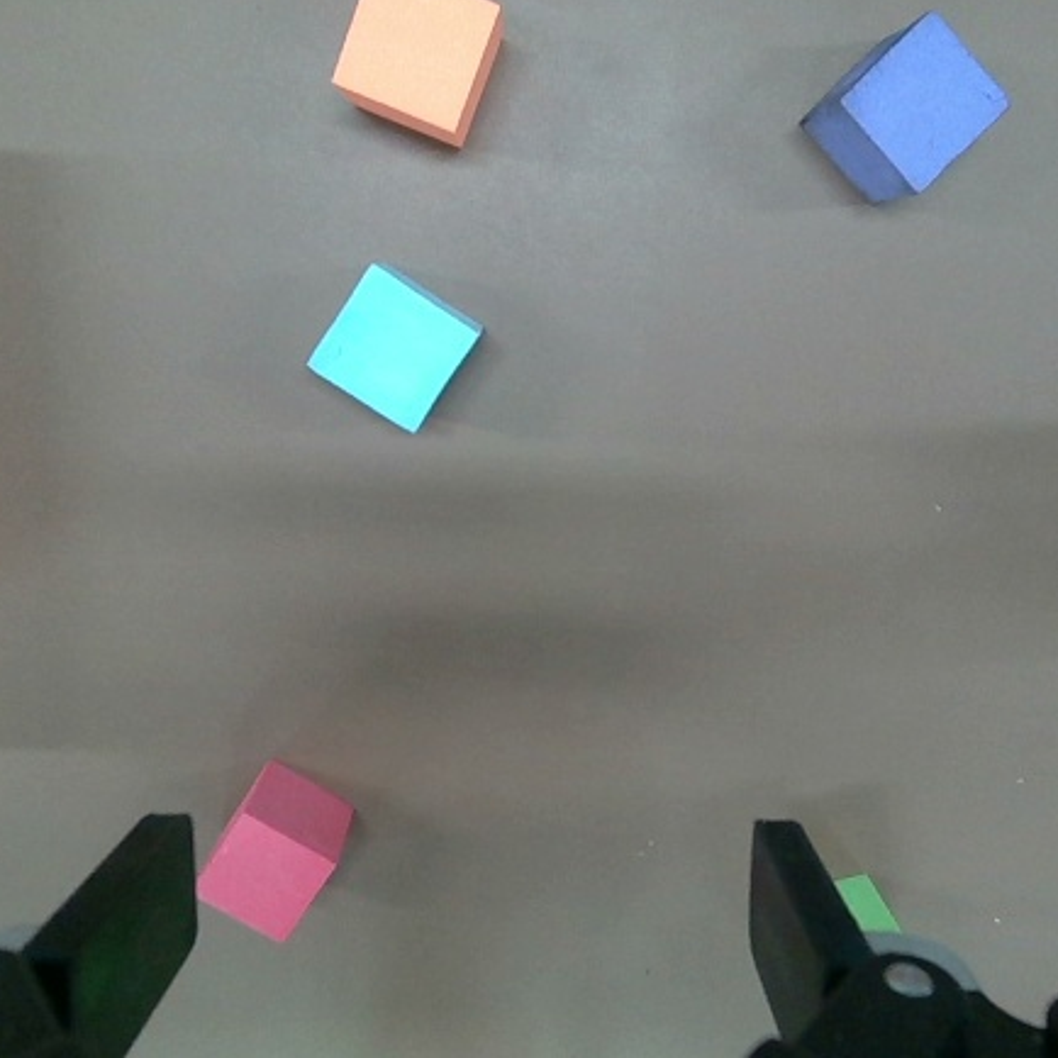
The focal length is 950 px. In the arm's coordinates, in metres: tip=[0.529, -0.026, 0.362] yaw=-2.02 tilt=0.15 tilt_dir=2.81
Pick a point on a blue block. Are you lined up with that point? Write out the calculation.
Blue block: pixel (915, 101)
Spot straight below the gripper: (505, 440)
Error right in the picture ≈ 0.195 m
Error up in the picture ≈ 0.166 m
Picture right, in the arm's axes = (cos(yaw), sin(yaw)) = (cos(-2.02), sin(-2.02)) = (-0.434, -0.901)
Picture up, in the arm's axes = (-sin(yaw), cos(yaw)) = (0.901, -0.434)
Move = error right * picture right + error up * picture up = 0.195 * (-0.434, -0.901) + 0.166 * (0.901, -0.434) = (0.065, -0.248) m
Goal = tip + move = (0.529, -0.026) + (0.065, -0.248) = (0.594, -0.274) m
Distance to move = sqrt(0.065^2 + (-0.248)^2) = 0.256 m
Lined up (within 0.02 m)? 0.256 >= 0.02, so no
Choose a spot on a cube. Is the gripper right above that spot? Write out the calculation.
Cube: pixel (422, 40)
Spot straight below the gripper: (505, 440)
Error right in the picture ≈ -0.031 m
Error up in the picture ≈ 0.195 m
Picture right, in the arm's axes = (cos(yaw), sin(yaw)) = (cos(-2.02), sin(-2.02)) = (-0.434, -0.901)
Picture up, in the arm's axes = (-sin(yaw), cos(yaw)) = (0.901, -0.434)
Move = error right * picture right + error up * picture up = -0.031 * (-0.434, -0.901) + 0.195 * (0.901, -0.434) = (0.189, -0.057) m
Goal = tip + move = (0.529, -0.026) + (0.189, -0.057) = (0.718, -0.083) m
Distance to move = sqrt(0.189^2 + (-0.057)^2) = 0.197 m
Lined up (within 0.02 m)? 0.197 >= 0.02, so no
